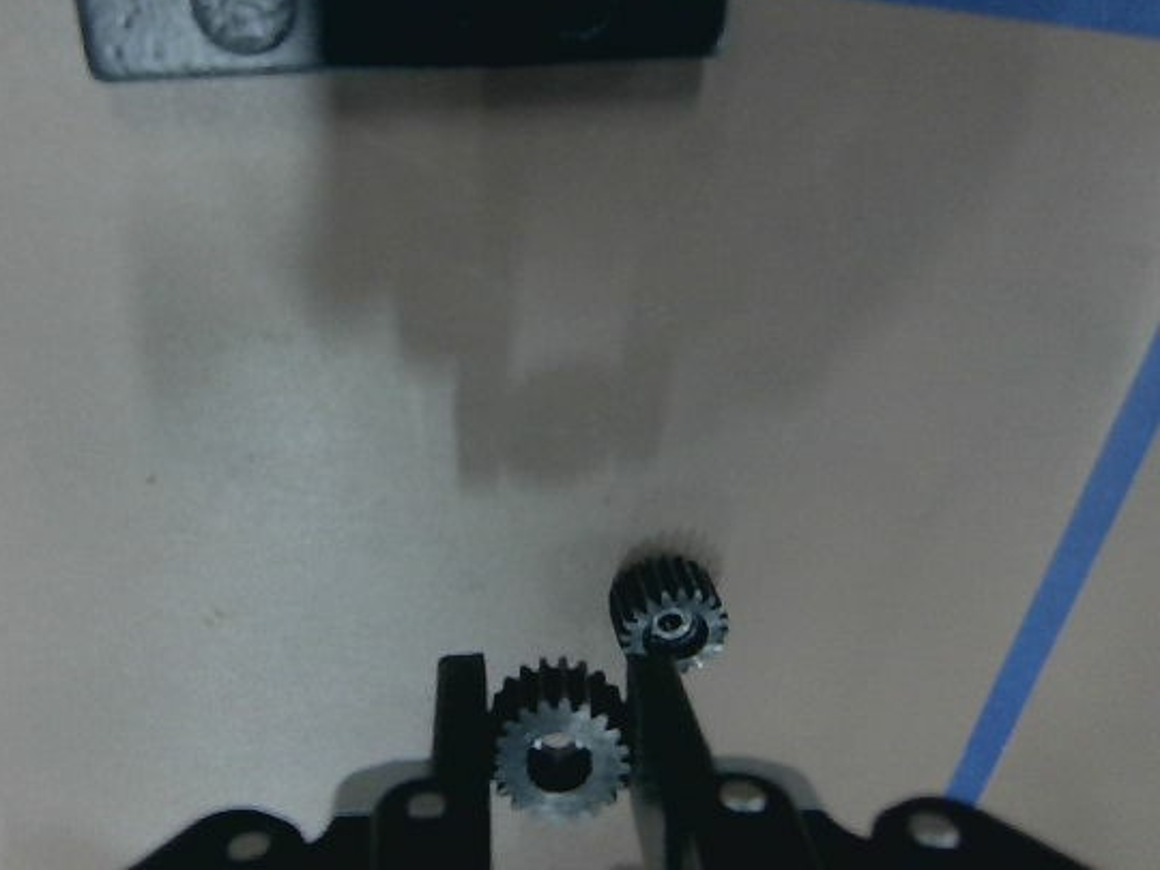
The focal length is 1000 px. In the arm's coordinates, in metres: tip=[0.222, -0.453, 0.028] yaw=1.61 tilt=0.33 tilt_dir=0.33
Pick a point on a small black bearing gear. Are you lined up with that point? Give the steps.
Small black bearing gear: at (557, 763)
Where the gripper would land: (555, 715)
Error right in the picture ≈ -0.001 m
Error up in the picture ≈ 0.001 m
Picture right, in the arm's axes = (cos(yaw), sin(yaw)) = (cos(1.61), sin(1.61)) = (-0.039, 0.999)
Picture up, in the arm's axes = (-sin(yaw), cos(yaw)) = (-0.999, -0.039)
Move = error right × picture right + error up × picture up = -0.001 × (-0.039, 0.999) + 0.001 × (-0.999, -0.039) = (-0.001, -0.001) m
New position = tip + move = (0.222, -0.453) + (-0.001, -0.001) = (0.221, -0.454) m
Length of the move = √((-0.001)² + (-0.001)²) = 0.001 m
Lined up (within 0.02 m)? 0.001 < 0.02, so yes
